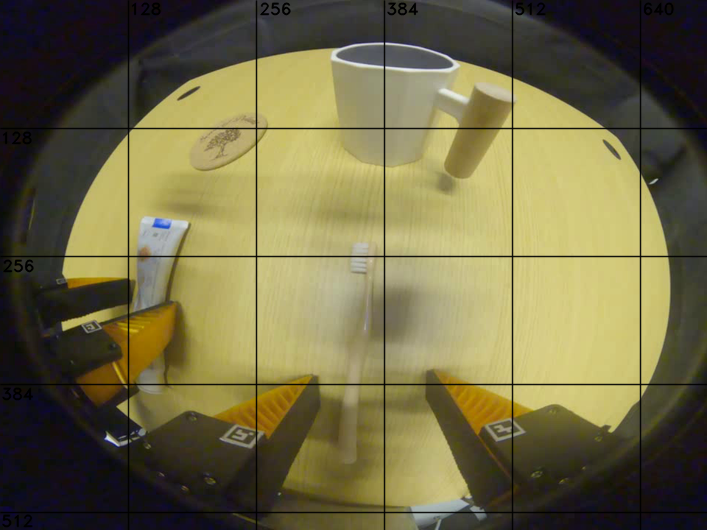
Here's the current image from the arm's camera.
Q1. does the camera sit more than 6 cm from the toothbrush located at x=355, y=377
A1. Yes.

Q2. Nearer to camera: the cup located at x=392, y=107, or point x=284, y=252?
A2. The cup located at x=392, y=107.

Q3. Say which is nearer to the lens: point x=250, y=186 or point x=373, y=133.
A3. Point x=373, y=133.

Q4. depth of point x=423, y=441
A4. 13 cm.

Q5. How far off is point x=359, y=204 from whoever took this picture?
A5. 18 cm.

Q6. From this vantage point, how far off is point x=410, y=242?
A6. 17 cm.

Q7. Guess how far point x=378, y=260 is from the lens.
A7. 17 cm.

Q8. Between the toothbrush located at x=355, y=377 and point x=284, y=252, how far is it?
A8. 11 cm.

